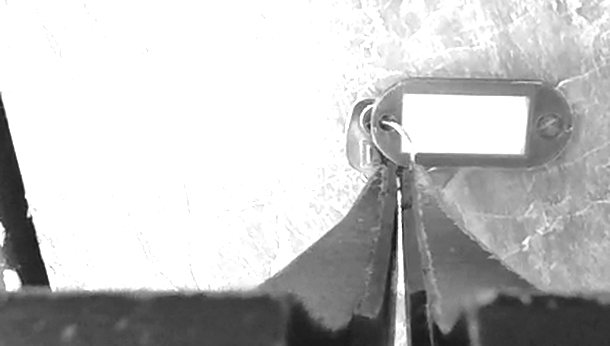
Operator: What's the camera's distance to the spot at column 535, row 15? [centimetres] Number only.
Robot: 14.1
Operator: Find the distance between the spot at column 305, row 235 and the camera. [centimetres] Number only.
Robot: 17.0
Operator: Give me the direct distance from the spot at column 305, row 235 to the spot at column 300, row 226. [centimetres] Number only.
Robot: 0.3
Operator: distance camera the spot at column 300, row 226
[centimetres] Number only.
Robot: 16.9
